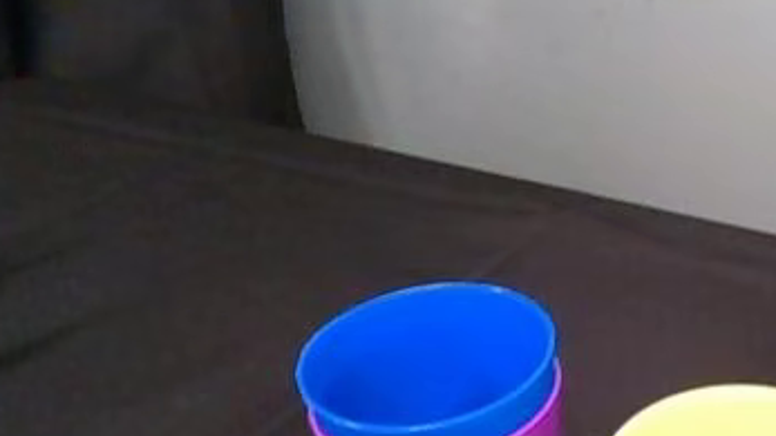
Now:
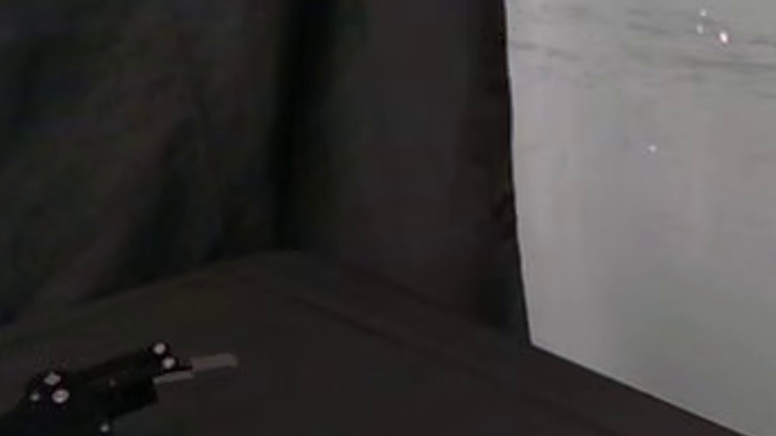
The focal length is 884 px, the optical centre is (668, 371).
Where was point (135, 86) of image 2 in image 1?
out of view
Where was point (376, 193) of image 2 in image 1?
[117, 2]
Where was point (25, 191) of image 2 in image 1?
out of view
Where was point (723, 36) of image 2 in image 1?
out of view
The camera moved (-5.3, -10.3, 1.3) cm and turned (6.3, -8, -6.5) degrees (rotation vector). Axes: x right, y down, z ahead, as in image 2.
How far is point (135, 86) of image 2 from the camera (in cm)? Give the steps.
Same point in image 1: out of view, so can't triangulate
Depth ≈ 66.9 cm
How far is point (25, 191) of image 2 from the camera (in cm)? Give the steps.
Same point in image 1: out of view, so can't triangulate
Depth ≈ 65.2 cm
